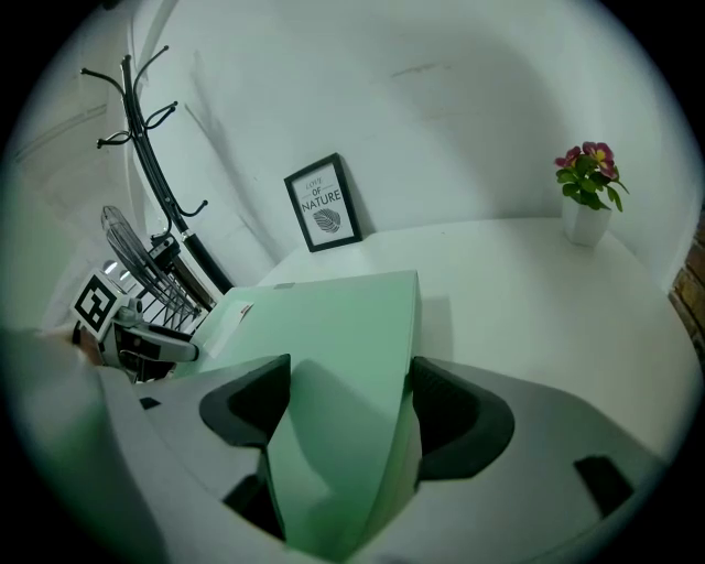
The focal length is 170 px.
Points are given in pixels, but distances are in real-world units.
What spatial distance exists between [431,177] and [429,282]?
0.706 feet

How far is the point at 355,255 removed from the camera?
1.140ft

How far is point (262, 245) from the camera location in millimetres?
606

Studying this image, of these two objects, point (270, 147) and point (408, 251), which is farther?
point (270, 147)

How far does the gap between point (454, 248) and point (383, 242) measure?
14.1 centimetres

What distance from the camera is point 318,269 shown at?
0.358 meters

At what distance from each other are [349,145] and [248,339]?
377 mm

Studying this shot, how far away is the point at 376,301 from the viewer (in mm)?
107

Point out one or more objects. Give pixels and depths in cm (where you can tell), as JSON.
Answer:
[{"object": "coat stand", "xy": [154, 164]}, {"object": "folder", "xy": [331, 318], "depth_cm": 10.9}]

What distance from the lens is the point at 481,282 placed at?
7.09 inches

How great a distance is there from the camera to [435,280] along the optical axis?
0.706ft

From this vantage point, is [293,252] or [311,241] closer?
[311,241]

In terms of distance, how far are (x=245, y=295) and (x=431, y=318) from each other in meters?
0.212

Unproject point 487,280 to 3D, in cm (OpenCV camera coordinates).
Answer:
(17.3, 0.2, 17.8)

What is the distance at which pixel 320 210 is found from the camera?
1.250 feet

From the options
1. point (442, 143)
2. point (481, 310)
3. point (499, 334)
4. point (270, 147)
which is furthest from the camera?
point (270, 147)

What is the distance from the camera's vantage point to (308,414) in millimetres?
76

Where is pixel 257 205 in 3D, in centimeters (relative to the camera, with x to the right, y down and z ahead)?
(-31.1, -24.3, 48.6)
